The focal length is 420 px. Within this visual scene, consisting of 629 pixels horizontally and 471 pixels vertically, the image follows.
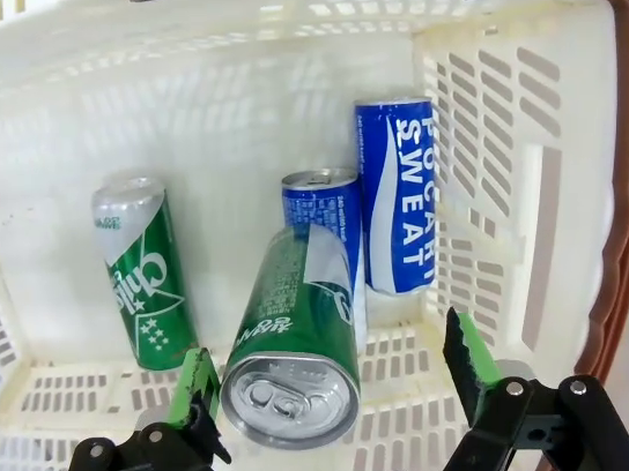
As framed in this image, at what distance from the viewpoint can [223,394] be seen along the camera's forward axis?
0.426 feet

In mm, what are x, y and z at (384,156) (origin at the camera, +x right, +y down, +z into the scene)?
(43, -49, 253)

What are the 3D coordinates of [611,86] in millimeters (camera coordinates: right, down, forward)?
(101, -50, 110)

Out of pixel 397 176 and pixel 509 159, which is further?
pixel 397 176

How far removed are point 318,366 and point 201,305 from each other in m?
0.217

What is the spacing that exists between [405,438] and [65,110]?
0.325 m

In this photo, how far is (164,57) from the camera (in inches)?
10.21

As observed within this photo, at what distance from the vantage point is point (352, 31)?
0.264 meters

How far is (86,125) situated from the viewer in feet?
0.873

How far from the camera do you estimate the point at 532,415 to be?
87 millimetres

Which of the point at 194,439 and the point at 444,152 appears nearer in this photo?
the point at 194,439

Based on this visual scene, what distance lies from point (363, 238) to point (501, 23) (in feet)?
0.526

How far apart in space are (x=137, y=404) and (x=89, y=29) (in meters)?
0.261

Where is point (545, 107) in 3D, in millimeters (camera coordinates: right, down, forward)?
(98, -54, 154)

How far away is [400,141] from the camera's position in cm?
25.0

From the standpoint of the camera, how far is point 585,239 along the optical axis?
0.139 meters

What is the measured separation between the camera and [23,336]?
12.25 inches

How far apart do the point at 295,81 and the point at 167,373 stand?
24.6 centimetres

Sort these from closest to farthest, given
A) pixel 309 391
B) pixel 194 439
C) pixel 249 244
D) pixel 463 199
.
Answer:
pixel 194 439 → pixel 309 391 → pixel 463 199 → pixel 249 244

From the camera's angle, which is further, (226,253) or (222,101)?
(226,253)

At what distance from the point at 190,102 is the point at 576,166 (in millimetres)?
239

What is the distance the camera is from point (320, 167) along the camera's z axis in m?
0.300

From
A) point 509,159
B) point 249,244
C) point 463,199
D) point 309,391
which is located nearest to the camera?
point 309,391
